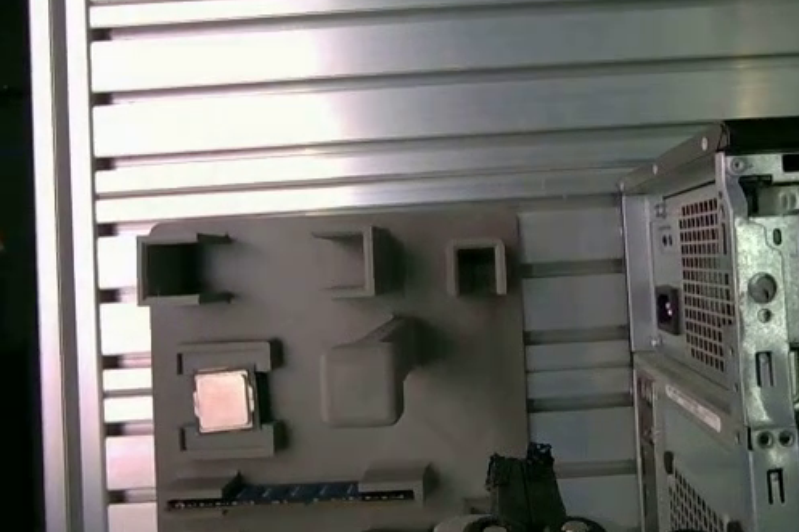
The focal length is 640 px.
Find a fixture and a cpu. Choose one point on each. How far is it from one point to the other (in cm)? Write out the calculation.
Fixture: pixel (454, 386), depth ≈ 37.3 cm
Cpu: pixel (222, 401), depth ≈ 35.8 cm
Gap in the image plane ≈ 13.0 cm
Depth gap = 37.3 - 35.8 = 1.5 cm
Distance = sqrt(gap in the image plane^2 + depth gap^2) = sqrt(13.0^2 + 1.5^2) = 13.1 cm
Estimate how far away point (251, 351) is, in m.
0.364
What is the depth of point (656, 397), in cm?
32.0
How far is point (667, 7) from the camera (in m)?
0.388
